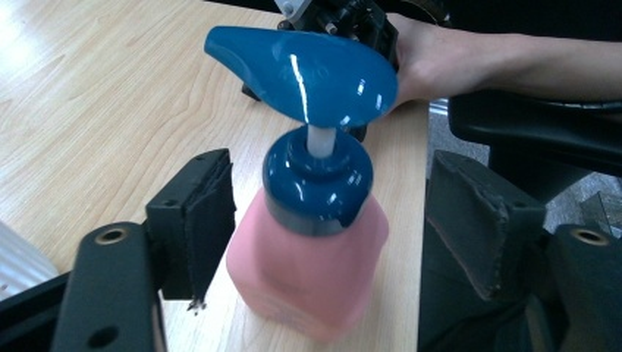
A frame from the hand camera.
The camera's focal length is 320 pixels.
Who is nearer to the camera, the spot at pixel column 225, row 116 or the spot at pixel column 181, row 44? Reply in plain English.
Answer:
The spot at pixel column 225, row 116, by the look of it.
Estimate how far from the lens the spot at pixel column 162, row 100 is. Tell me briefly.
Answer:
30.6 cm from the camera.
If I'm looking through this camera, how far away is the spot at pixel column 621, row 162? Answer in a sentence.
Answer:
It's about 26.4 cm away.
ok so the spot at pixel column 297, row 307 and the spot at pixel column 97, row 241, which one is further away from the camera in this shot
Answer in a sentence.
Answer:
That's the spot at pixel column 297, row 307.
what is distance of the spot at pixel column 414, row 134 to the camera
Tell me briefly.
Answer:
29.8 cm from the camera.
dist the spot at pixel column 97, row 241 to the spot at pixel column 621, row 162? Tell me briefly.
Answer:
roughly 36.3 cm
